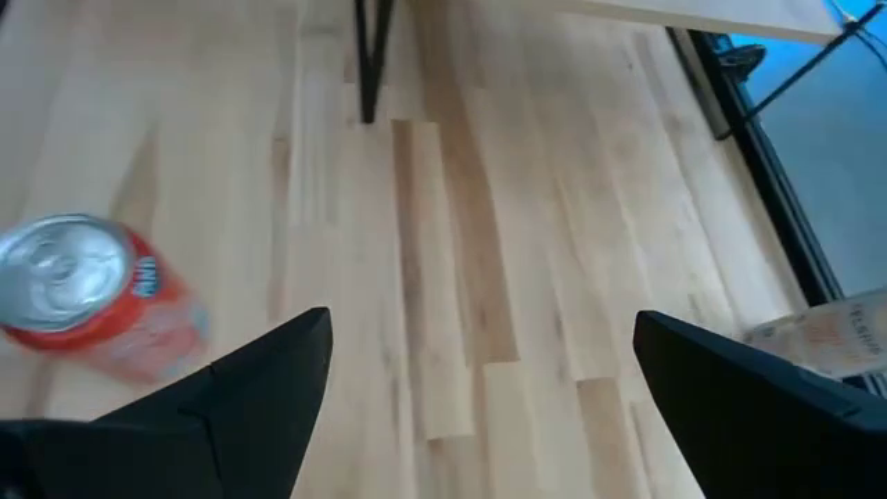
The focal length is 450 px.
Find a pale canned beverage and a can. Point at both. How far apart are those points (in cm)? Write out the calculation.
Pale canned beverage: at (829, 338), depth ≈ 33.9 cm
Can: at (100, 305), depth ≈ 19.0 cm
Offset in the image plane ≈ 44.0 cm
Depth offset = 33.9 - 19.0 = 14.9 cm
Straight-line distance = sqrt(offset in the image plane^2 + depth offset^2) = sqrt(44.0^2 + 14.9^2) = 46.5 cm
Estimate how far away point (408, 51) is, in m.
0.463
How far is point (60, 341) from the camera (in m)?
0.187
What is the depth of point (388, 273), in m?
0.357
